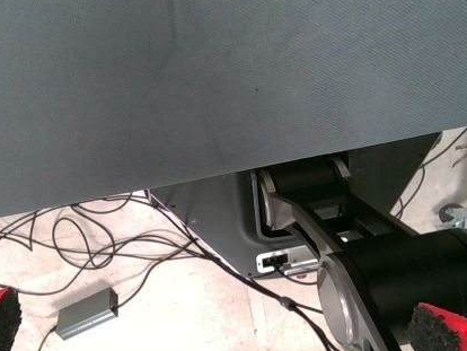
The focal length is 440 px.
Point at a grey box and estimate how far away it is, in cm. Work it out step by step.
Location: (96, 309)
Opposite edges: (56, 326), (116, 300)
Apparent size = sqrt((116 - 56)**2 + (326 - 300)**2) = 65 px
True size ~ 22.4 cm
Distance from the camera = focal length * true size / apparent size = 440 * 22.4 / 65 = 151.6 cm
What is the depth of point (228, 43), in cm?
18.9
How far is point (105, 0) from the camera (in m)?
0.175
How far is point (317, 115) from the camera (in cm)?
21.1
